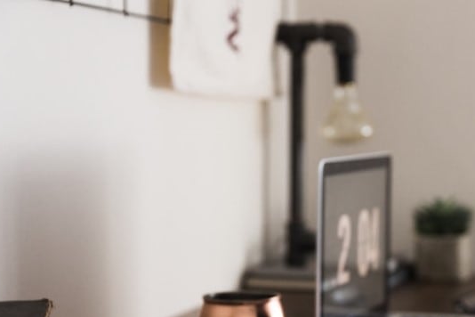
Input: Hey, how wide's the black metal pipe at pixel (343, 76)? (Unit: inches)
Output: I'd put it at 3.9 inches.
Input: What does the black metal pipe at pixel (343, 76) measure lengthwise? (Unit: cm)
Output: close to 33.8 centimeters
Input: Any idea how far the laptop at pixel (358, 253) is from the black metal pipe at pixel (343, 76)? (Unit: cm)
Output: It comes to 38.7 centimeters.
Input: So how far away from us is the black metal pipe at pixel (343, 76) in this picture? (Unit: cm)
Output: About 227.5 centimeters.
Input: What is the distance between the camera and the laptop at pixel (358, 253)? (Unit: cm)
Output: Looks like 198.2 centimeters.
